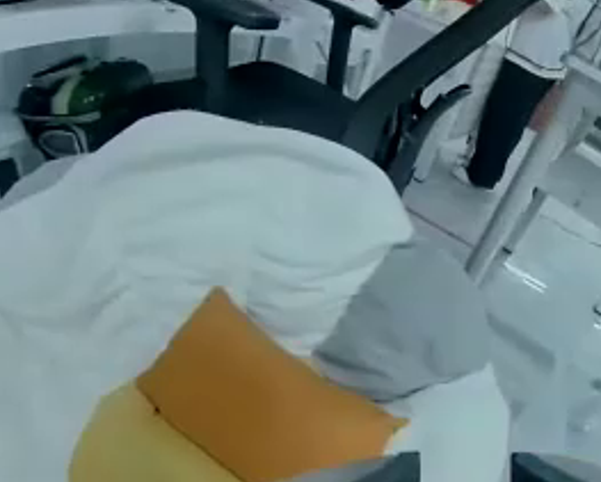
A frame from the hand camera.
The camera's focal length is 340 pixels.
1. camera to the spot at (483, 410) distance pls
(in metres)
0.476 m.
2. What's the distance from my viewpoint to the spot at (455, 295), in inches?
Depth: 21.5 in.
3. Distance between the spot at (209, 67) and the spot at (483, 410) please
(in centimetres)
71.2 cm or so.
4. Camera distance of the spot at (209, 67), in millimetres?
It's 566 mm away.
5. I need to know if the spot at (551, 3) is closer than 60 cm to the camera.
no
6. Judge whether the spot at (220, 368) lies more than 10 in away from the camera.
yes
